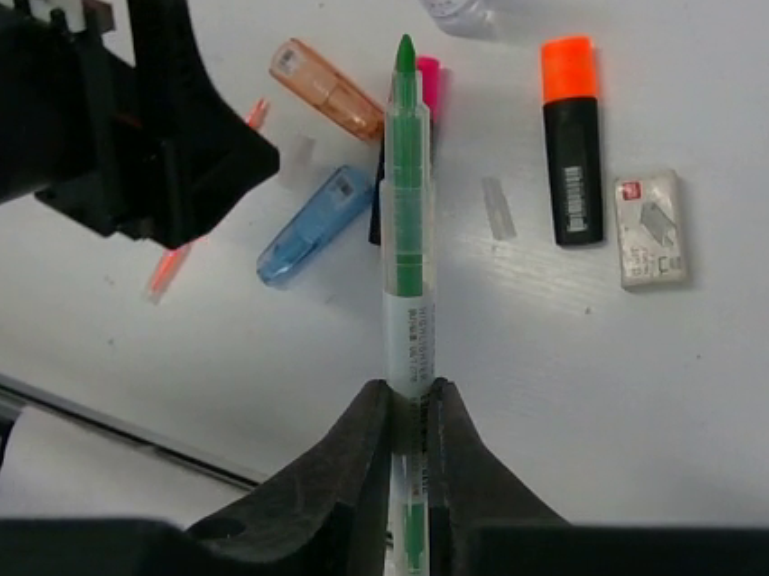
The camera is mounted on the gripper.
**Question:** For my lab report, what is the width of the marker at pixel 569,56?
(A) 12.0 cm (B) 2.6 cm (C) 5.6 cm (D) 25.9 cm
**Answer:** (B)

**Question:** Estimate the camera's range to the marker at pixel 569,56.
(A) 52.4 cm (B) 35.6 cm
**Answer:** (B)

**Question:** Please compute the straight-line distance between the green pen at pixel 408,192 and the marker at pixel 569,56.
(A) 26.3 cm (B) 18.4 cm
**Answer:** (A)

